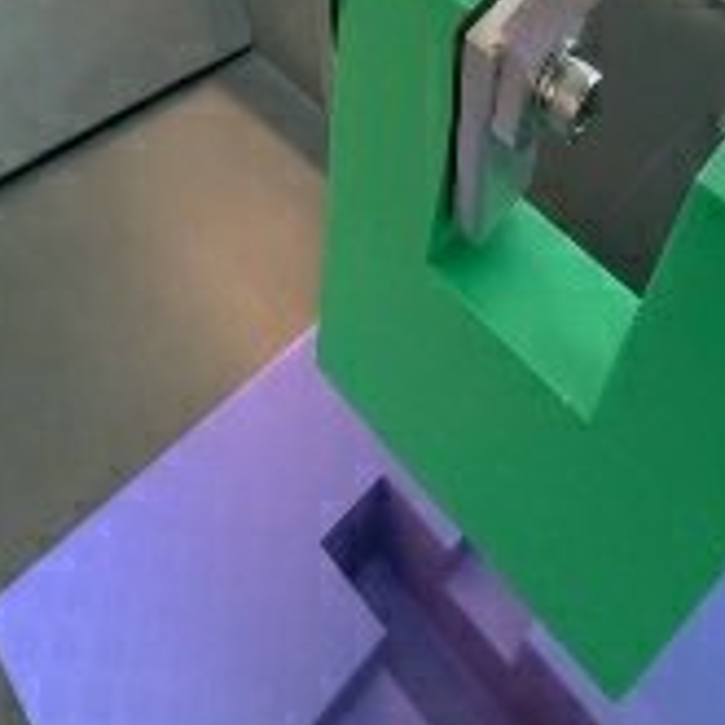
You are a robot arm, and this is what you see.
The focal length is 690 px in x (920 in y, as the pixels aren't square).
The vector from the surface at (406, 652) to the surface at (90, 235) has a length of 261 mm.
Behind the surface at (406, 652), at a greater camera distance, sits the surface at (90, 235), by 125 mm.
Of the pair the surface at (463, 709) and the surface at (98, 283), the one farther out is the surface at (98, 283).
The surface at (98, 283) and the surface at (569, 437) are 317 mm apart.
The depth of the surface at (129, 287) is 387 mm.
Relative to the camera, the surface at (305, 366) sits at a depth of 296 mm.
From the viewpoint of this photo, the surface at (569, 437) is 138 mm away.
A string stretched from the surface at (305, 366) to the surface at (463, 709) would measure 120 mm.
